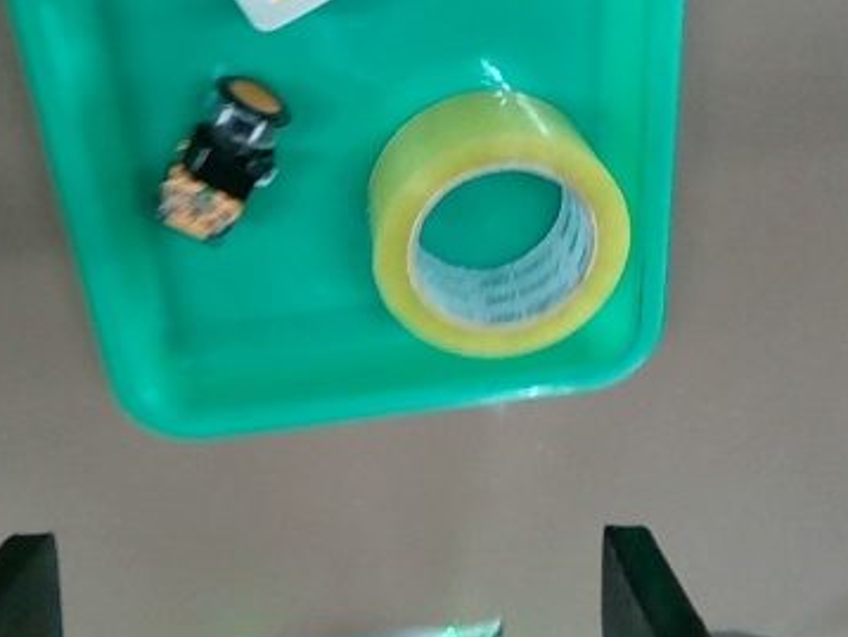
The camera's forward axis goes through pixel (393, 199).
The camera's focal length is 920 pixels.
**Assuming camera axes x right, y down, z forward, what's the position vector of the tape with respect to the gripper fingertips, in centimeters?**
[6.7, -1.4, 25.3]

